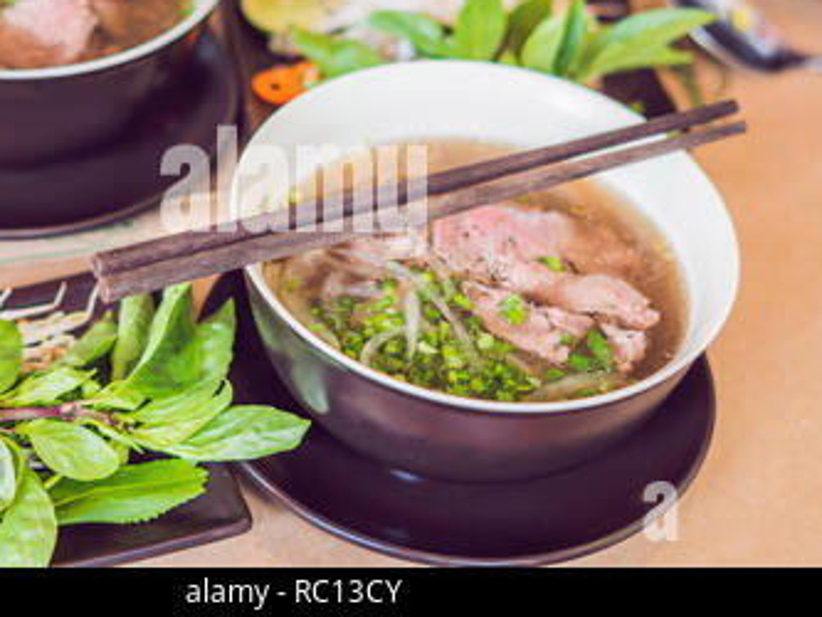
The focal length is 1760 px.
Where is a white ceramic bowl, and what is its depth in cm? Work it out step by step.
Location: (504, 127)
Edge pixels: (233, 196), (736, 289)
Span in pixels = sqrt((736 - 233)^2 + (289 - 196)^2) = 512 px
True span: about 19.6 cm
Depth = focal length * true span / span in pixels = 1760 * 19.6 / 512 = 67.4 cm
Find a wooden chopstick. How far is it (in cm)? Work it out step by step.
Location: (361, 220)
Edge pixels: (99, 289), (746, 127)
Span in pixels = sqrt((746 - 99)^2 + (289 - 127)^2) = 667 px
True span: about 21.6 cm
Depth = focal length * true span / span in pixels = 1760 * 21.6 / 667 = 57.0 cm
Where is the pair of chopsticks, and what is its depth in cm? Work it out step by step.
Location: (364, 211)
Edge pixels: (97, 275), (739, 122)
Span in pixels = sqrt((739 - 97)^2 + (275 - 122)^2) = 660 px
True span: about 22.1 cm
Depth = focal length * true span / span in pixels = 1760 * 22.1 / 660 = 58.9 cm
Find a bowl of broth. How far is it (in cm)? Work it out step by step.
Location: (485, 280)
Edge pixels: (233, 206), (717, 334)
Span in pixels = sqrt((717 - 233)^2 + (334 - 206)^2) = 501 px
True span: about 17.9 cm
Depth = focal length * true span / span in pixels = 1760 * 17.9 / 501 = 62.9 cm
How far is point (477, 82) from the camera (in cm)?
68.2
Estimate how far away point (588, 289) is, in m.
0.64
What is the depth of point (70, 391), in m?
0.60
